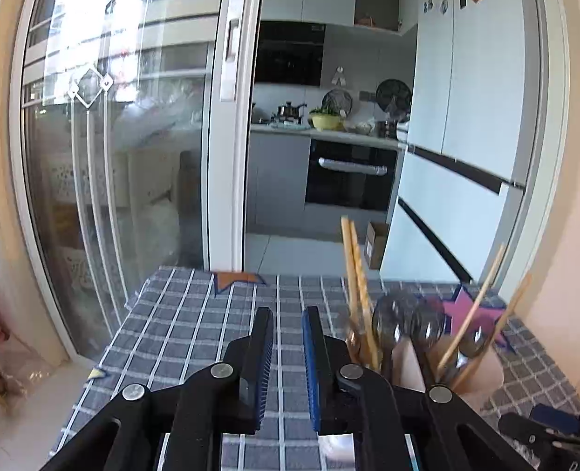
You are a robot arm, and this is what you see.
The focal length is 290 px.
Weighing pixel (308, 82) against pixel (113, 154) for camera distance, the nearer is pixel (113, 154).
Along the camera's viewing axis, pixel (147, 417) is 6.0 centimetres out.
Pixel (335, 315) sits 47.8 centimetres from the camera.
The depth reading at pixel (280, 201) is 201.2 centimetres.
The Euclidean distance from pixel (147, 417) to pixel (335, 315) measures 44.3 centimetres.
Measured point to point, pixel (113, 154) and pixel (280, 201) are 152.5 centimetres apart.
